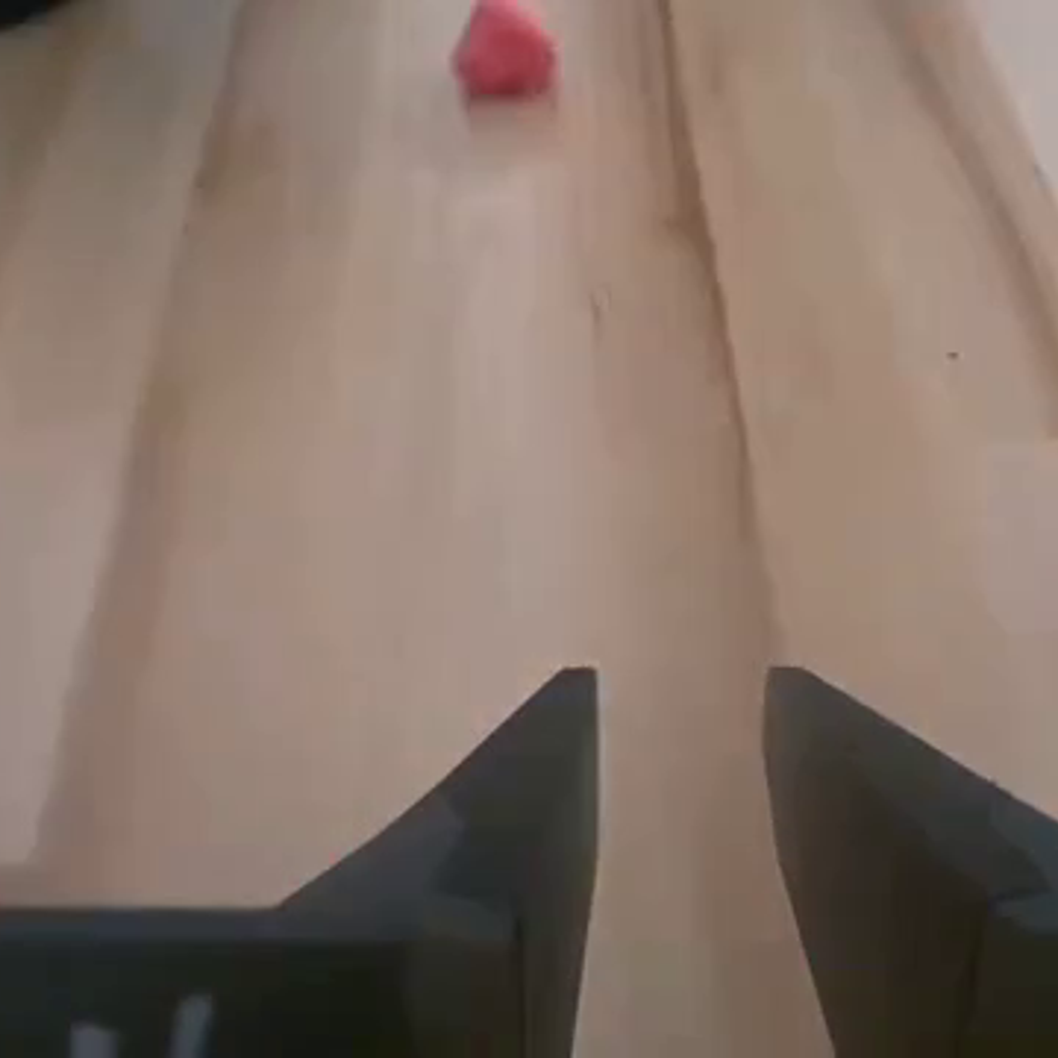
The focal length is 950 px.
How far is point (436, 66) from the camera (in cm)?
28.8
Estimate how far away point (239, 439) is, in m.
0.216
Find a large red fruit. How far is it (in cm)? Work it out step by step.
Pixel: (504, 57)
Edge pixels: (456, 48), (553, 48)
Size in pixels = 553 − 456 = 97 px
Real size ≈ 2.7 cm
Distance from the camera = focal length × real size ÷ size in pixels = 950 × 2.7 ÷ 97 = 26.4 cm
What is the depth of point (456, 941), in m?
0.043
